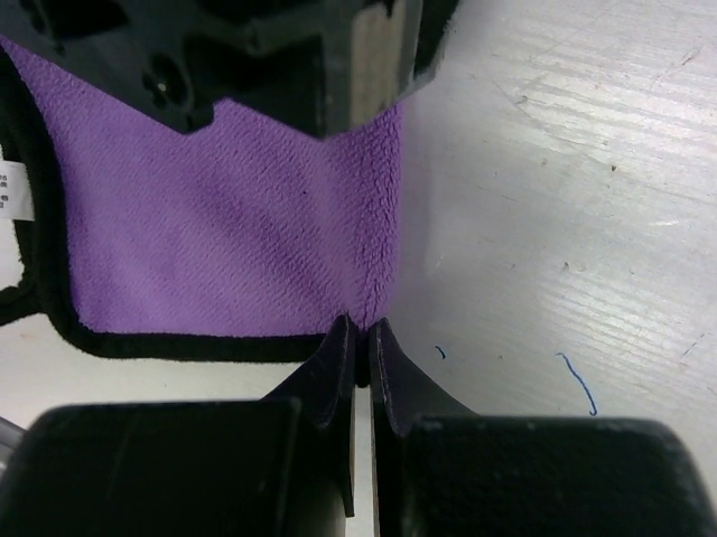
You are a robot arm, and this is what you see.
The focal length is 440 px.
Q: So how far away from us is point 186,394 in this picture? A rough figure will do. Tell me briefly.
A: Point 186,394 has a depth from the camera of 19 cm.
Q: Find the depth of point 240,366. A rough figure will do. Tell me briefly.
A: Looking through the camera, point 240,366 is about 18 cm away.
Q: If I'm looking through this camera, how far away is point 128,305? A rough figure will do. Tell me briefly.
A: Measured from the camera, point 128,305 is 17 cm away.
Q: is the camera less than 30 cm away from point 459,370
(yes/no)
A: Yes.
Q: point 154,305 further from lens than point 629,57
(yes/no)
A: Yes.
